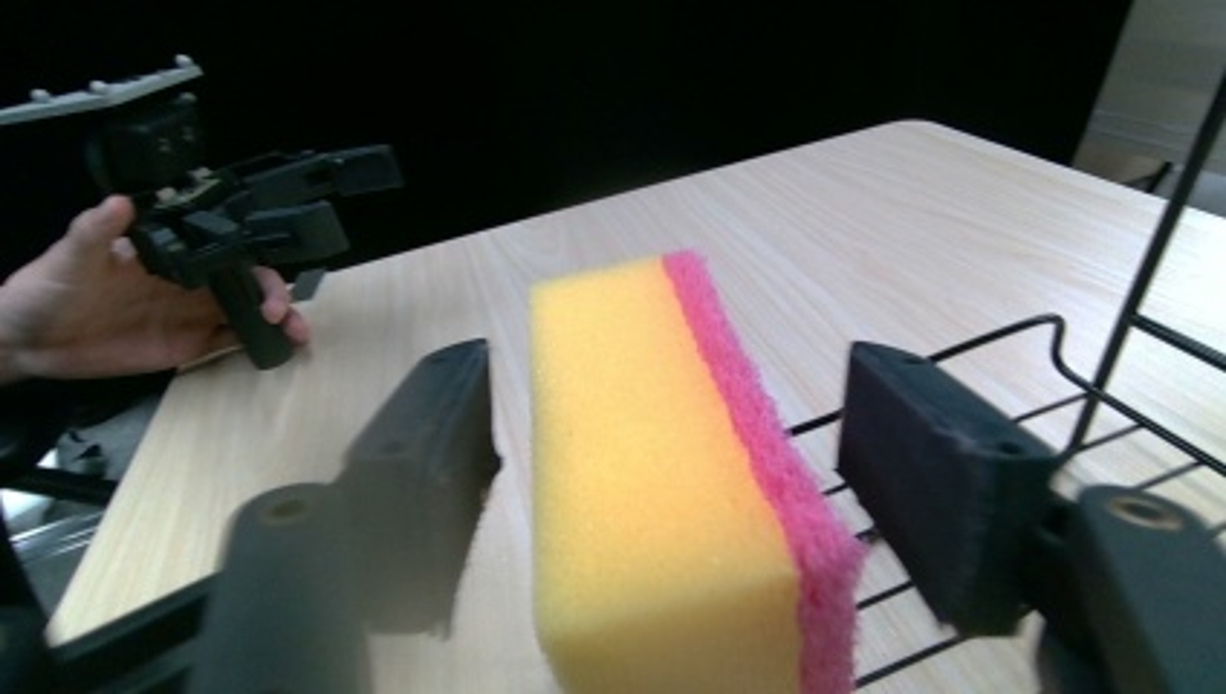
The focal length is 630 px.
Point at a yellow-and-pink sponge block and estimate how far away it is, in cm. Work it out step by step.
Position in the image: (666, 490)
Opposite edges: (532, 474), (806, 472)
Apparent size = √((806 - 532)² + (474 - 472)²) = 274 px
Actual size ≈ 3.0 cm
Distance = focal length · actual size / apparent size = 630 · 3.0 / 274 = 6.9 cm
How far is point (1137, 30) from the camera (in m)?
1.135
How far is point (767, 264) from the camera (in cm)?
38.1
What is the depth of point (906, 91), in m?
1.019
